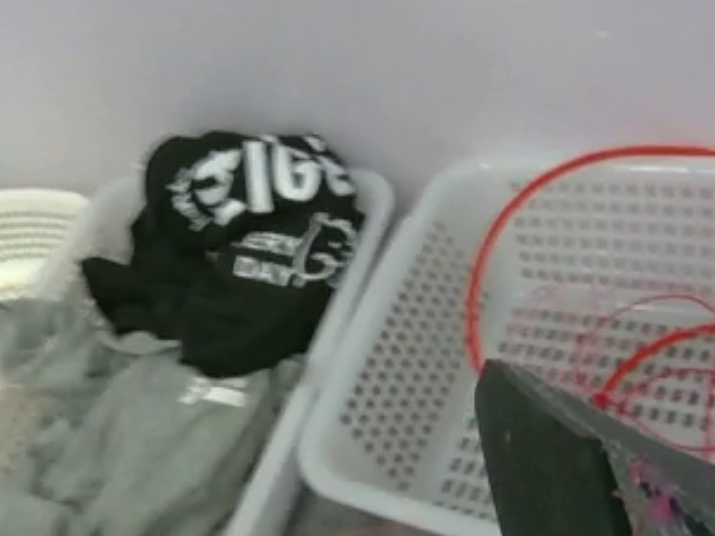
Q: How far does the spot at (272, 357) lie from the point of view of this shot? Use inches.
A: 23.4 in
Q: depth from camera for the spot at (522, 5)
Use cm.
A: 54.0 cm
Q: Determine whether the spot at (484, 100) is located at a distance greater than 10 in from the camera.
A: yes
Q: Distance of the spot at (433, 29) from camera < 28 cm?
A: no
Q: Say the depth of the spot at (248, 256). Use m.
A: 0.581 m
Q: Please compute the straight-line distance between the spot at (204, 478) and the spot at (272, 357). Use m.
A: 0.088 m
